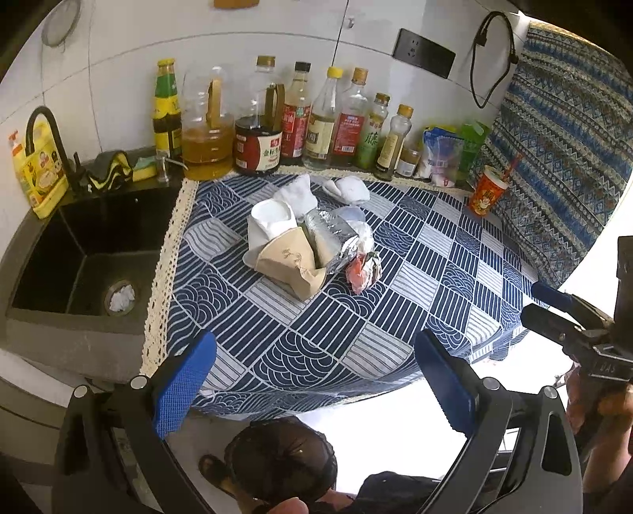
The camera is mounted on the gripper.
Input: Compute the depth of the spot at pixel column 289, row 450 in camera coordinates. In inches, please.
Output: 19.8 in
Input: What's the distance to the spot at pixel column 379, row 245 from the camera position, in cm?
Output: 41.9 cm
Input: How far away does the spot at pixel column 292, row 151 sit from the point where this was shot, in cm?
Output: 50.9 cm
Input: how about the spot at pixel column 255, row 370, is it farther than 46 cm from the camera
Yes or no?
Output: no
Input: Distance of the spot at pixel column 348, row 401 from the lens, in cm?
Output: 52.3 cm
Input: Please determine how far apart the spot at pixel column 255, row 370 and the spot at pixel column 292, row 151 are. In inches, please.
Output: 17.9 in
